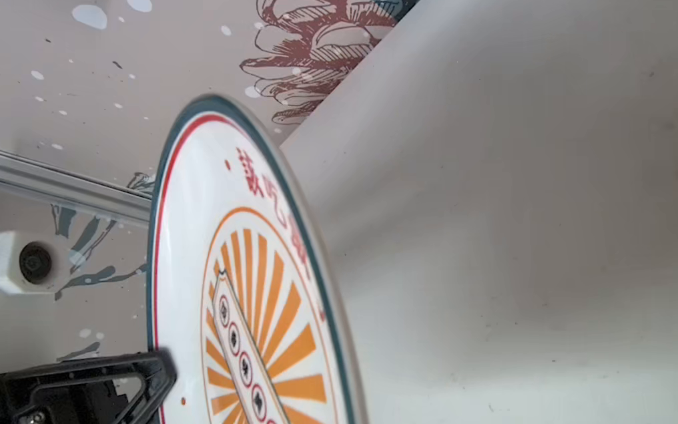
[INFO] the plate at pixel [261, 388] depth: 14.8cm.
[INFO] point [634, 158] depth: 20.9cm.
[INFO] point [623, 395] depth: 18.2cm.
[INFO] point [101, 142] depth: 68.8cm.
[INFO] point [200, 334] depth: 18.9cm.
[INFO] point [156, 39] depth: 51.8cm.
